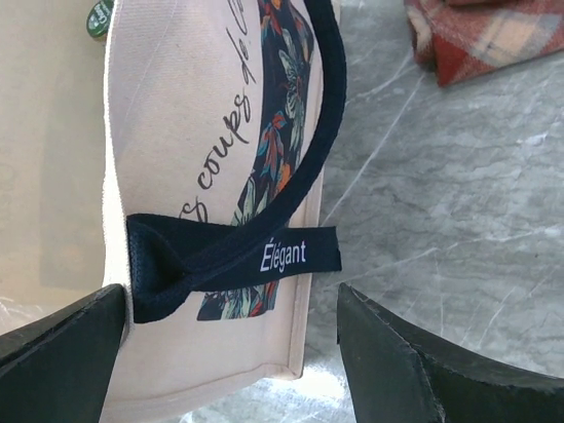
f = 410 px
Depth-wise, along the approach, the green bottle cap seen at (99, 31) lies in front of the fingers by 8 in.
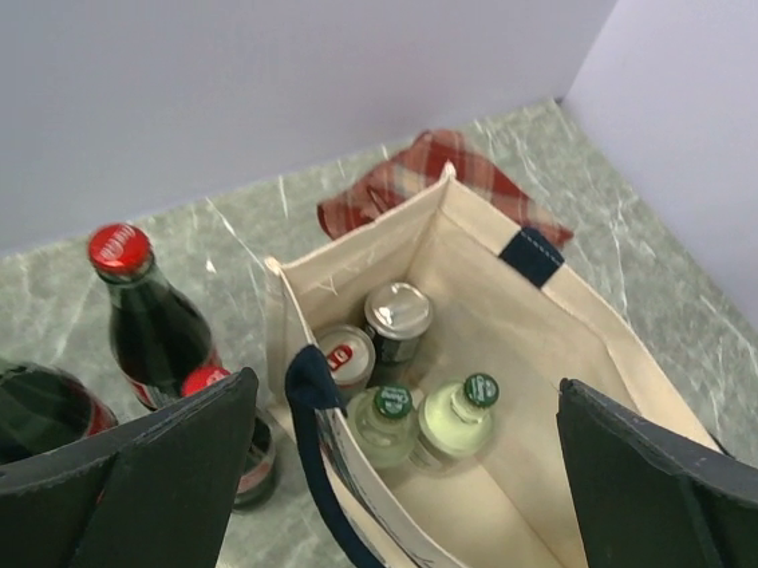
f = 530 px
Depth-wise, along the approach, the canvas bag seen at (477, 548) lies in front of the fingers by 3 in.
